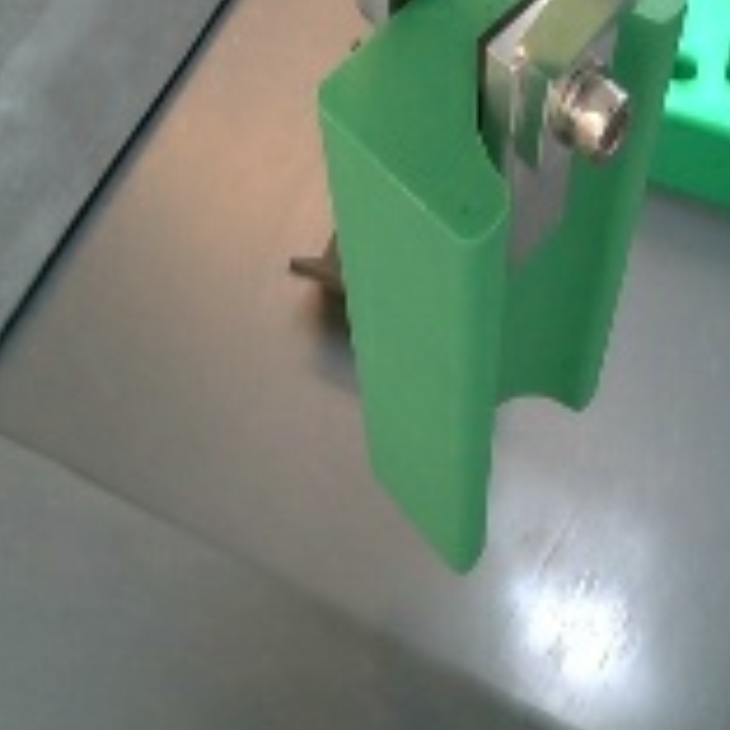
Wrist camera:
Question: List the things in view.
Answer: A green plastic part, a metal bracket with a bolt, a small dark pointed piece, another bright green object and a grey metallic surface.

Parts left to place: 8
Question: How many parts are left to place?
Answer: There are 8 parts left to place.

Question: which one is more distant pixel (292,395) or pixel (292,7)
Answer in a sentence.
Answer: Looking at pixel (292,395) and pixel (292,7), the one further back is pixel (292,7).

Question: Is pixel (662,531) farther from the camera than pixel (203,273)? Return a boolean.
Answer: False

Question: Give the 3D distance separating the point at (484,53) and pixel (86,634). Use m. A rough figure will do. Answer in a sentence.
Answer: Taking depth into account, the point at (484,53) and pixel (86,634) are 0.27 meters apart.

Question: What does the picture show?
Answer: A green plastic part with a shiny metal bolt and bracket is seen above a grey metallic surface with a bright reflection on it.

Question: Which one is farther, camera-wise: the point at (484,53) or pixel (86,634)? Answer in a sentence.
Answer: Comparing pixel (86,634) and the point at (484,53), the more distant object is pixel (86,634).

